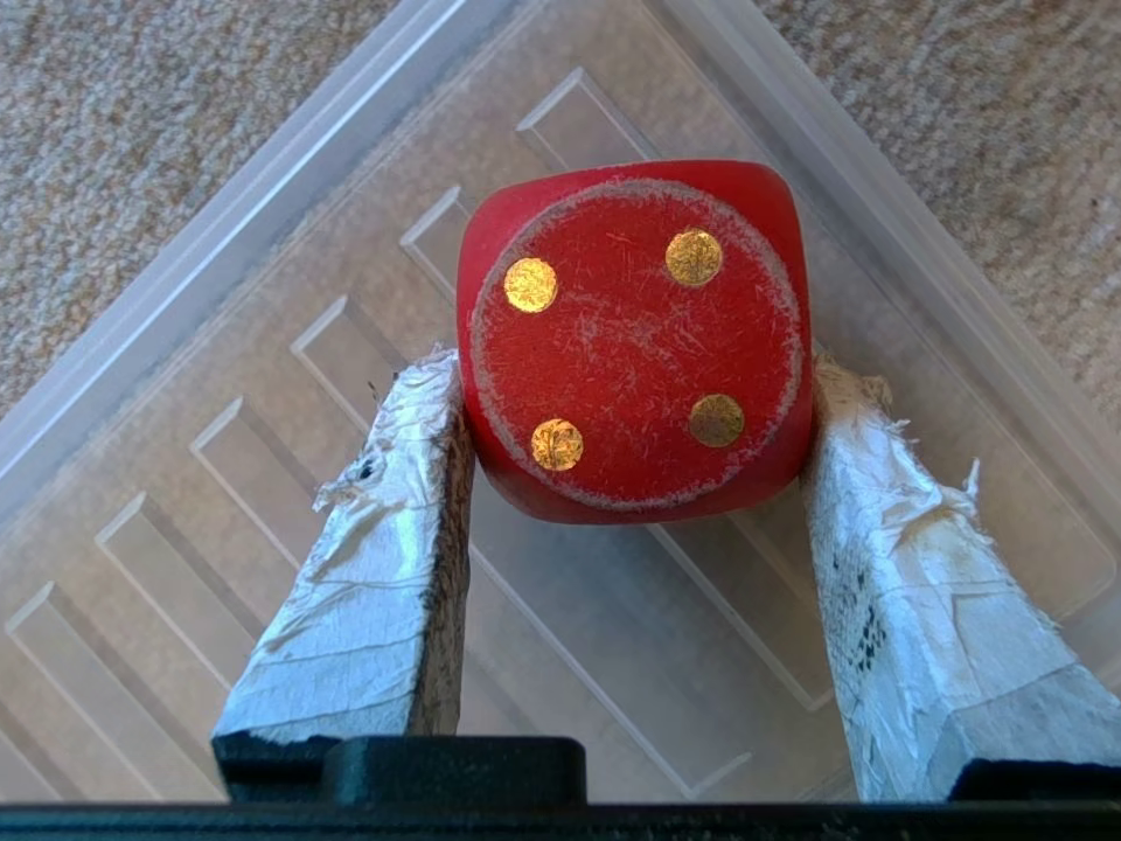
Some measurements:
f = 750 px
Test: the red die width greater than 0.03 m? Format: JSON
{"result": true}
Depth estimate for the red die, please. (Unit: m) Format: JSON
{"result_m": 0.111}
